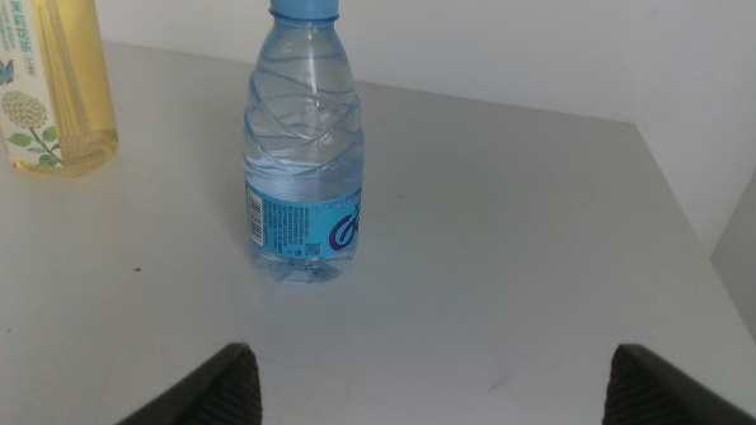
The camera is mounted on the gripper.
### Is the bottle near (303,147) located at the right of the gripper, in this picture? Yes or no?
no

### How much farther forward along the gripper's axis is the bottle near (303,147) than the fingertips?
0.190 meters

